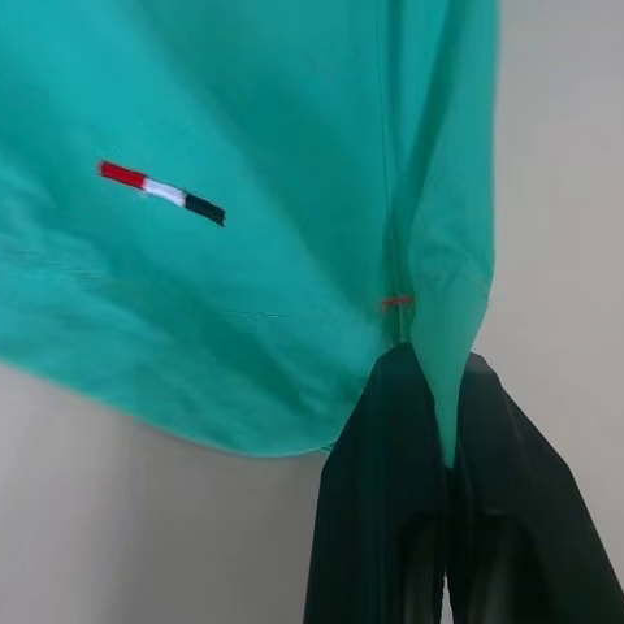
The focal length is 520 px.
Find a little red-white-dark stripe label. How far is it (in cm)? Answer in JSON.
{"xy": [161, 193], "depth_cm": 11.9}
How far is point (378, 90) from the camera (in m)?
0.12
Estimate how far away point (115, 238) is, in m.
0.12
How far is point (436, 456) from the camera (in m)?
0.06
